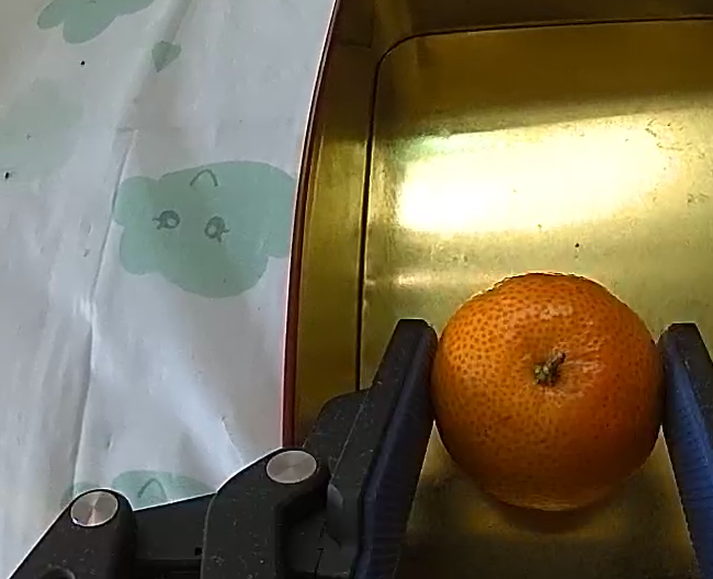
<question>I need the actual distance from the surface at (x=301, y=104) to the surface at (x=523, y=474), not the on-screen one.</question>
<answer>About 14 cm.</answer>
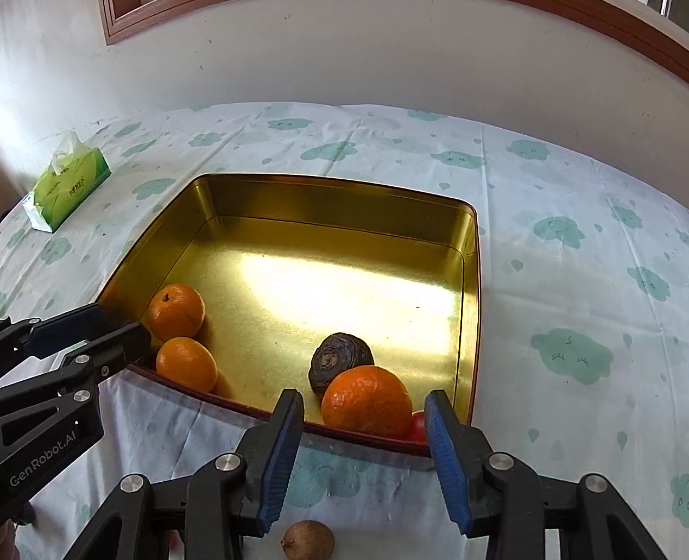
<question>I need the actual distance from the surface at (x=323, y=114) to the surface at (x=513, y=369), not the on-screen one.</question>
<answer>About 44 cm.</answer>
